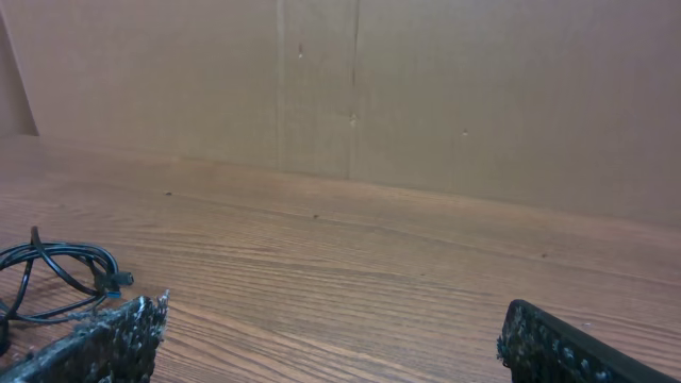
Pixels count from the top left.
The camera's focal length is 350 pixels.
1. Pick the farther one: point column 23, row 336 or point column 173, row 199.
point column 173, row 199
2. Where along the depth axis is point column 409, row 302, counting from the camera? Use centimeters. Round it. Number only.
36
3. Estimate how far point column 99, row 336 lies from point column 23, row 336 in the physical scene. Use centimeters. Round it. Number only.
36
